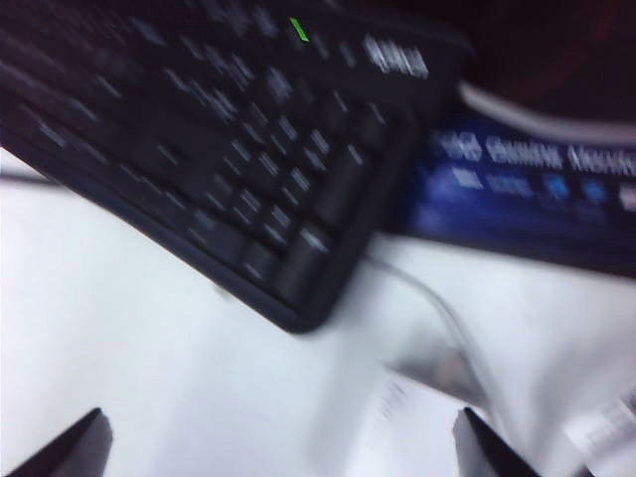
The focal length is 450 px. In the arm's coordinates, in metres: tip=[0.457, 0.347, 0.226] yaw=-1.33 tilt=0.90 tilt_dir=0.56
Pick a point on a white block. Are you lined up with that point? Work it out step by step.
White block: pixel (402, 422)
Where the gripper would land if lowered vertically: (388, 394)
Error right in the picture ≈ 0.006 m
Error up in the picture ≈ -0.011 m
Picture right, in the arm's axes = (cos(yaw), sin(yaw)) = (cos(-1.33), sin(-1.33)) = (0.238, -0.971)
Picture up, in the arm's axes = (-sin(yaw), cos(yaw)) = (0.971, 0.238)
Move = error right * picture right + error up * picture up = 0.006 * (0.238, -0.971) + (-0.011) * (0.971, 0.238) = (-0.009, -0.008) m
Target = tip + move = (0.457, 0.347) + (-0.009, -0.008) = (0.448, 0.339) m
Length of the move = sqrt((-0.009)^2 + (-0.008)^2) = 0.012 m
Lined up (within 0.02 m)? 0.012 < 0.02, so yes
